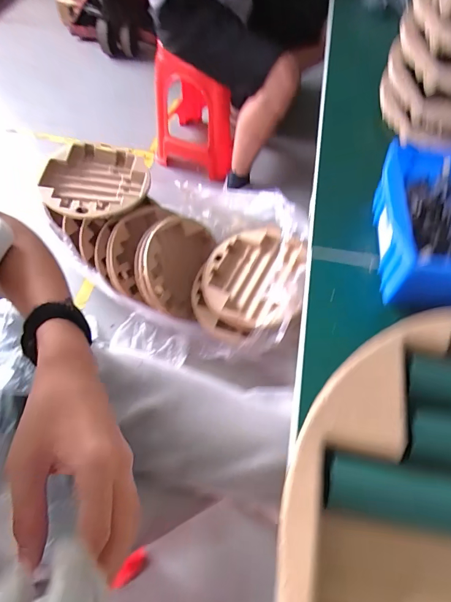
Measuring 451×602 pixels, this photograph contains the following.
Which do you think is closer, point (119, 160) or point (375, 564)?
point (375, 564)

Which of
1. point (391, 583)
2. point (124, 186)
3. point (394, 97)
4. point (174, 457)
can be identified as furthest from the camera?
point (124, 186)

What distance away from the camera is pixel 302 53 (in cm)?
121.4

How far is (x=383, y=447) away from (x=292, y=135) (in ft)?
5.005

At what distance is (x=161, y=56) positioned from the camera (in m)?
1.190

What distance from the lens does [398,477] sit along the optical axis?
0.677 feet

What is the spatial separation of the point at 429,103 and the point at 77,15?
7.015 feet

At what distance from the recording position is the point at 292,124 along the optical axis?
1456 millimetres

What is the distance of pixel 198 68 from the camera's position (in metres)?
1.099

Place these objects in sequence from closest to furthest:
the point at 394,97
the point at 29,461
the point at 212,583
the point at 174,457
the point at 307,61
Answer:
the point at 29,461
the point at 174,457
the point at 394,97
the point at 212,583
the point at 307,61

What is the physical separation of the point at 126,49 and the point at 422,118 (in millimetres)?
1959

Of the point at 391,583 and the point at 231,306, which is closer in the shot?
the point at 391,583

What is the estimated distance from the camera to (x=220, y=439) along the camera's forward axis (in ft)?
1.318

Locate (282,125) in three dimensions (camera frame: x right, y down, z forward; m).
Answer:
(0.234, -0.723, 1.468)

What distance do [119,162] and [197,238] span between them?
1.074ft

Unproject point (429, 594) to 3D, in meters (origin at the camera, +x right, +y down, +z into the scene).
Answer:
(0.109, 0.157, 0.190)

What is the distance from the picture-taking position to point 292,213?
1.063 metres

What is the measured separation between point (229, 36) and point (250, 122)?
233mm

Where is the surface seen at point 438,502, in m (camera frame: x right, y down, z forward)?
(0.121, 0.115, 0.203)

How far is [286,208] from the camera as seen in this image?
1.074 m

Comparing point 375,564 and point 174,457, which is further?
point 174,457

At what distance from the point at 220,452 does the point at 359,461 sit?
0.218 metres

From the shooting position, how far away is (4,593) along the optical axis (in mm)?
157
